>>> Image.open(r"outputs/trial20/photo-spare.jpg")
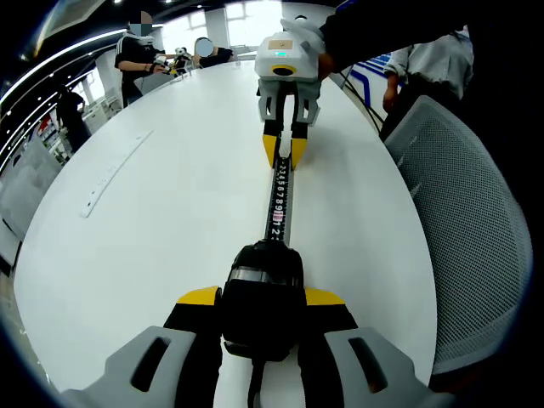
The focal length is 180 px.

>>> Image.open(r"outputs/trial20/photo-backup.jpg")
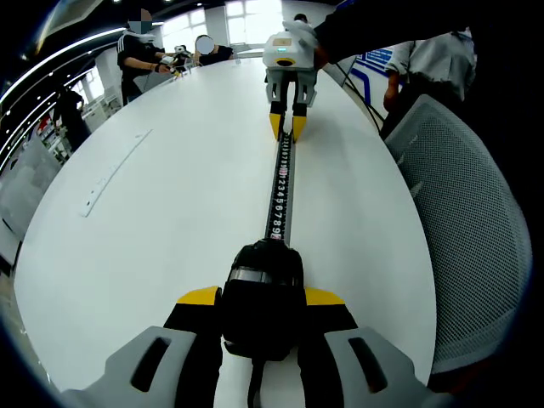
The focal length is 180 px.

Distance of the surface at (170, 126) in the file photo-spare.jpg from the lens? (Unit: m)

Somewhere near 0.394 meters.

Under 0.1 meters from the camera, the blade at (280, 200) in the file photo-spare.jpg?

No.

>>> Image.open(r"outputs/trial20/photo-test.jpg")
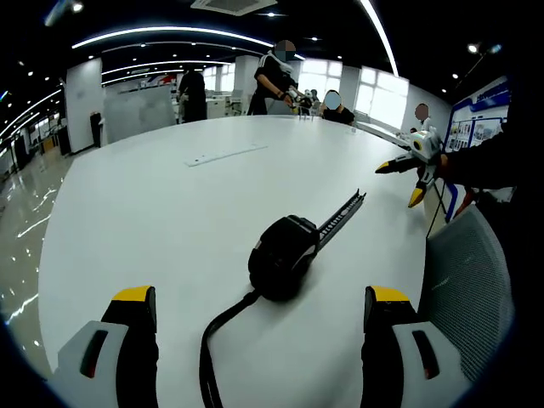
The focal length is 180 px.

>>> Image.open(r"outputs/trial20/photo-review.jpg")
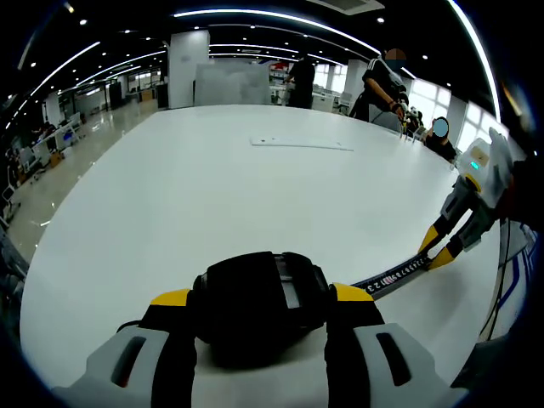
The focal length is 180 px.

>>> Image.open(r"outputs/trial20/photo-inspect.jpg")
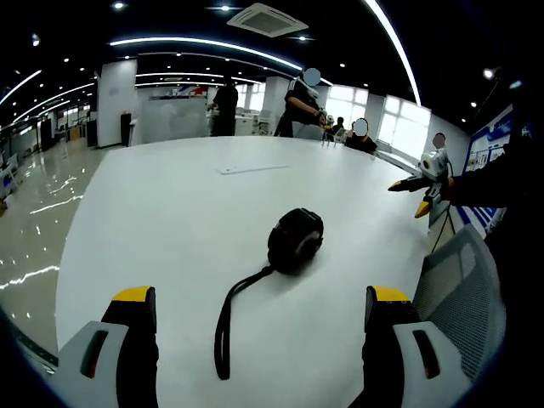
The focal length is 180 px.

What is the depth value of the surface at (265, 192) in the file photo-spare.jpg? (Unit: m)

0.234 meters or so.

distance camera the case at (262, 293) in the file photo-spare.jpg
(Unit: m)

0.080 meters from the camera.

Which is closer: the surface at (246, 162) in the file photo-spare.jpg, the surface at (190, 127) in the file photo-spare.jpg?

The surface at (246, 162) in the file photo-spare.jpg is closer to the camera.

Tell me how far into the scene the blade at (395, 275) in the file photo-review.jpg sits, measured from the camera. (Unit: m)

0.157 meters, roughly.

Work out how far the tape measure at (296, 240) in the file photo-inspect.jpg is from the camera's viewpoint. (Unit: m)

Its depth is about 0.217 meters.

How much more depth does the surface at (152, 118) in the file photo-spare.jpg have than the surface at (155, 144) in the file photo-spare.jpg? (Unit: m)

It's 0.124 meters farther away.

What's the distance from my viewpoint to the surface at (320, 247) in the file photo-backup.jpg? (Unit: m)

About 0.183 meters.

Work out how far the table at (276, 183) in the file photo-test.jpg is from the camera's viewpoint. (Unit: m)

Approximately 0.410 meters.

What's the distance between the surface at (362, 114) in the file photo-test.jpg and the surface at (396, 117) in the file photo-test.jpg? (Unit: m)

The distance is about 1.033 meters.

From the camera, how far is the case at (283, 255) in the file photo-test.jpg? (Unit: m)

The camera is 0.157 meters from the case at (283, 255) in the file photo-test.jpg.

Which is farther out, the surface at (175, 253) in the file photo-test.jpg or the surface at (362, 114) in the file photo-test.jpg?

Probably the surface at (362, 114) in the file photo-test.jpg.

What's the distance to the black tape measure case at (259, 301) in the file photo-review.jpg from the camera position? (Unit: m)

0.069 meters, roughly.

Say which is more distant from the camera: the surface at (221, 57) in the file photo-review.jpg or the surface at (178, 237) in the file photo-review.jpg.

The surface at (221, 57) in the file photo-review.jpg is the more distant one.

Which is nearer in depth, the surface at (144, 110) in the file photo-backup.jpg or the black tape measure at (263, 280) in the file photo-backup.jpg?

The black tape measure at (263, 280) in the file photo-backup.jpg sits closer.

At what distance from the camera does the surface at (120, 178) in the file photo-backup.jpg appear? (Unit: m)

Around 0.271 meters.

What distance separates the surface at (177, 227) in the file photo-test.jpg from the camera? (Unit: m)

Depth: 0.262 meters.

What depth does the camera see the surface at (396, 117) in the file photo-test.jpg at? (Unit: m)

I'd estimate 3.581 meters.

